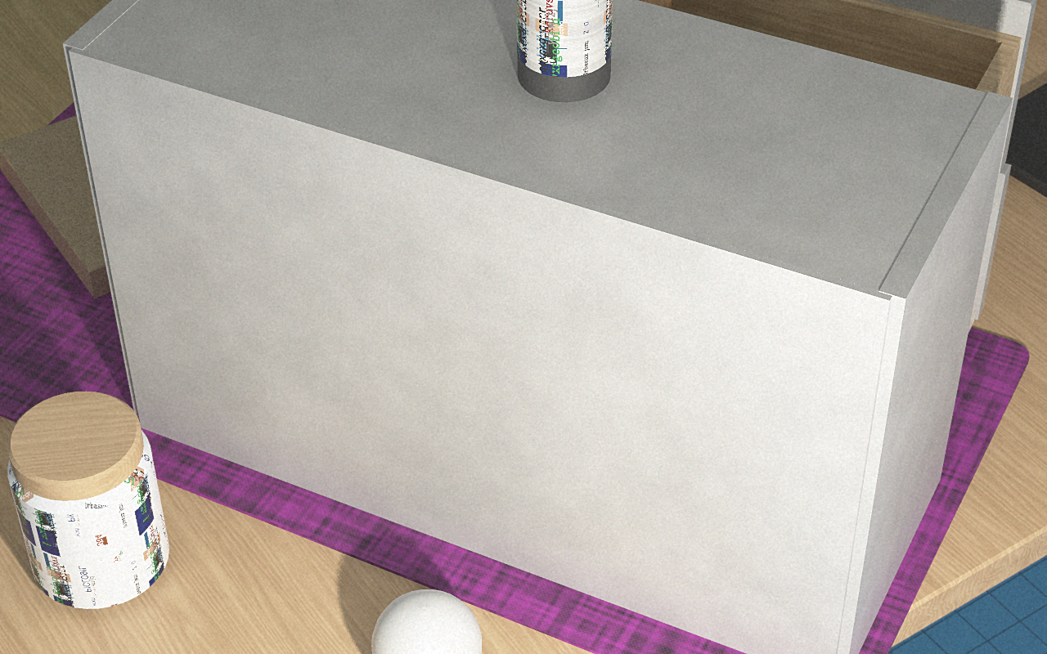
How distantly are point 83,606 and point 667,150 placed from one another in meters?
0.41

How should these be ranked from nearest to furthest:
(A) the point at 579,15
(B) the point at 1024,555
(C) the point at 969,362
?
(A) the point at 579,15 < (B) the point at 1024,555 < (C) the point at 969,362

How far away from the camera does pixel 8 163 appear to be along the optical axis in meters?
1.35

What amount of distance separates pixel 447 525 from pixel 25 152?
0.43m

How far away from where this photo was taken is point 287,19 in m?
1.04

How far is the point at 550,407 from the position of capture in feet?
3.36

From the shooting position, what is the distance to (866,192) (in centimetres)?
93.4

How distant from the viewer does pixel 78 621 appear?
3.606 feet

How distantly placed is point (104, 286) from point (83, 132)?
23.8 centimetres

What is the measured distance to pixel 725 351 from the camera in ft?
3.10

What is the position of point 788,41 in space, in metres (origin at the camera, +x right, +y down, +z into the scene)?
(0.133, -0.143, 1.022)

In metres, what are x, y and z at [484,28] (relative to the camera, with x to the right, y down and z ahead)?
(-0.020, -0.151, 1.033)

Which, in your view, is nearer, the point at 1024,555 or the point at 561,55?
the point at 561,55

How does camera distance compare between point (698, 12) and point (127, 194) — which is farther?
point (698, 12)

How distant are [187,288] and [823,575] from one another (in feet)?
1.21

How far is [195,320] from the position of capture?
111.3 cm

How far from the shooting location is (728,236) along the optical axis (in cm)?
91.2

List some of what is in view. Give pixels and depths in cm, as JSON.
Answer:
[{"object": "jar", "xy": [87, 499], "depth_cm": 104.8}]
